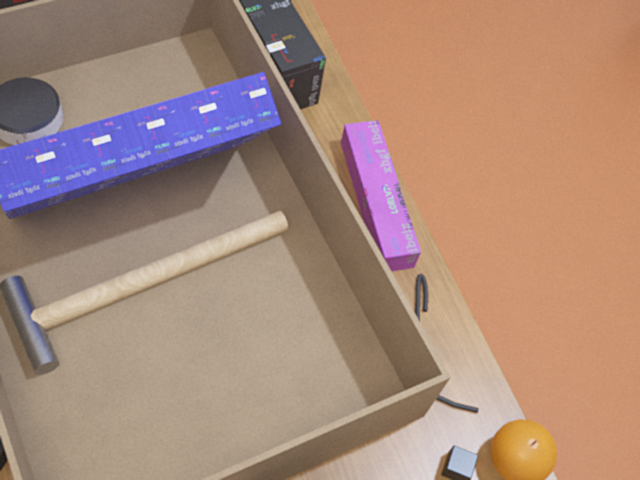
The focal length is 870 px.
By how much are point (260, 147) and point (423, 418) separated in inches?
15.38

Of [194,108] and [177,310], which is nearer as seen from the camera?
[194,108]

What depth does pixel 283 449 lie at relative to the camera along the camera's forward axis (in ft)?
2.581

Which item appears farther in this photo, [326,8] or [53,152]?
[326,8]

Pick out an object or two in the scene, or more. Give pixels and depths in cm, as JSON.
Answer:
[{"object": "can", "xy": [28, 110], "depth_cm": 103.7}, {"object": "hammer", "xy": [119, 287], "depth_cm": 94.9}, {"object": "box", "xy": [133, 144], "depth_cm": 85.6}, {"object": "cube", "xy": [459, 464], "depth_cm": 89.3}]

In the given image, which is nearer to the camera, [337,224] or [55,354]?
[55,354]

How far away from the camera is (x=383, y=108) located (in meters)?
2.281

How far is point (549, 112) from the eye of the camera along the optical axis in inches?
92.02

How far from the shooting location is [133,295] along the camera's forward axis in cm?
97.2

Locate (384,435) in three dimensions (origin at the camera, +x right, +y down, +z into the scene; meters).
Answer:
(0.069, 0.208, 0.928)

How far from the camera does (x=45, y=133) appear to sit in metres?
1.043

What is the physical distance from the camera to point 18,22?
1.022 m

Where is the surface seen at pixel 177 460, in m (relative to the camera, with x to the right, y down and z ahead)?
(-0.145, 0.225, 0.887)

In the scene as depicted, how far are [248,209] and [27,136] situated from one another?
275 millimetres

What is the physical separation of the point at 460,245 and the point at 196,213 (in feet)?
3.848

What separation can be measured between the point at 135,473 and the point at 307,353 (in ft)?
0.725

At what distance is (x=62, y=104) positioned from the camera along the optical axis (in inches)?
42.89

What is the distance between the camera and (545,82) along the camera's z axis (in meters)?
2.389
